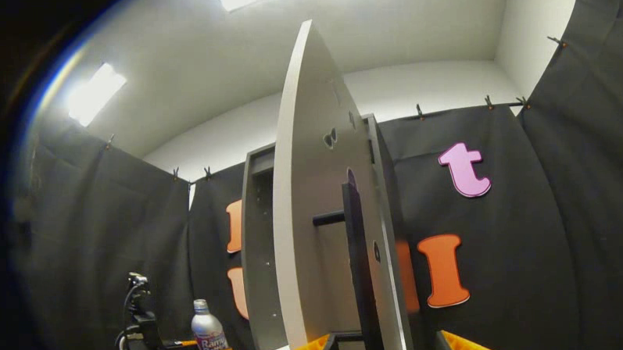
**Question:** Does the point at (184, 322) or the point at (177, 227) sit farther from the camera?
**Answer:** the point at (177, 227)

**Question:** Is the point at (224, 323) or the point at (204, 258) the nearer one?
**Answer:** the point at (224, 323)

